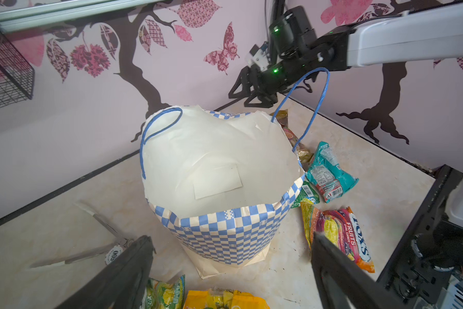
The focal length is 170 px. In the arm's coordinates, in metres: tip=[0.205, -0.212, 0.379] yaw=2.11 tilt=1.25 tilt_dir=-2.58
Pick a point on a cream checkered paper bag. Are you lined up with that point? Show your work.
Cream checkered paper bag: pixel (222, 170)
Going straight down, the gripper lands at: (240, 307)
Offset right in the picture: about -0.039 m
Offset up in the picture: about 0.295 m
Picture right, in the arm's axes = (cos(yaw), sin(yaw)) = (cos(2.11), sin(2.11)) = (-0.513, 0.858)
Picture up, in the arm's axes = (-sin(yaw), cos(yaw)) = (-0.858, -0.513)
Move = offset right * picture right + offset up * picture up = -0.039 * (-0.513, 0.858) + 0.295 * (-0.858, -0.513) = (-0.233, -0.185) m
Goal = tip + move = (0.205, -0.212) + (-0.233, -0.185) = (-0.028, -0.397) m
Length of the move = sqrt((-0.233)^2 + (-0.185)^2) = 0.298 m
Lined up (within 0.02 m)? 0.298 >= 0.02, so no
